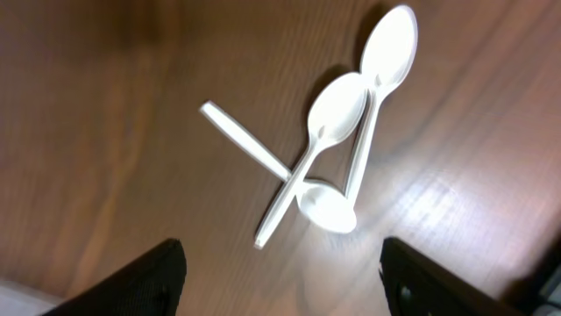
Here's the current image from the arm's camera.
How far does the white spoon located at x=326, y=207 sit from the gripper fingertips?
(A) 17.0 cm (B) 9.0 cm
A
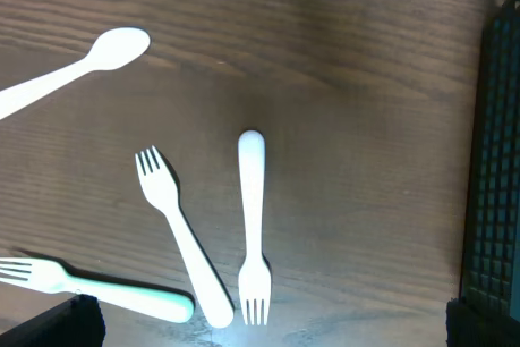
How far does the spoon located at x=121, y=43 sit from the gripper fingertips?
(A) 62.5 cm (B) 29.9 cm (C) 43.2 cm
B
